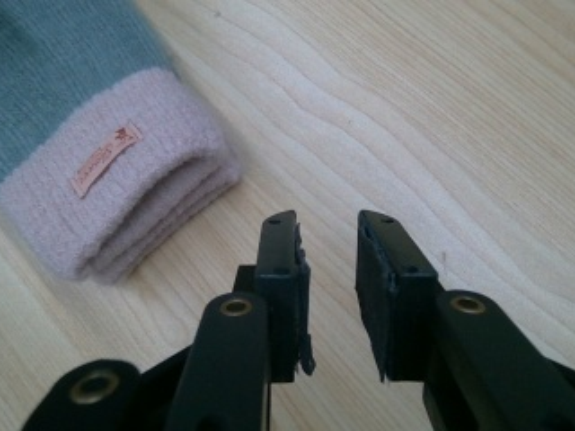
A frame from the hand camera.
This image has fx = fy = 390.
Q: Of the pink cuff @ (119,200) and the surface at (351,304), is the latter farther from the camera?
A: Yes.
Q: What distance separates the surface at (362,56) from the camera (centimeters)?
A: I'd say 19.7 centimeters.
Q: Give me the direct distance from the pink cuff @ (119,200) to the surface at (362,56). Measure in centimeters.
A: It comes to 13.7 centimeters.
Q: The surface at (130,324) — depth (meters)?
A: It's roughly 0.161 meters from the lens.
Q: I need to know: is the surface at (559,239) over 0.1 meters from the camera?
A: Yes.
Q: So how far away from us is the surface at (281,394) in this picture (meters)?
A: The depth is 0.155 meters.
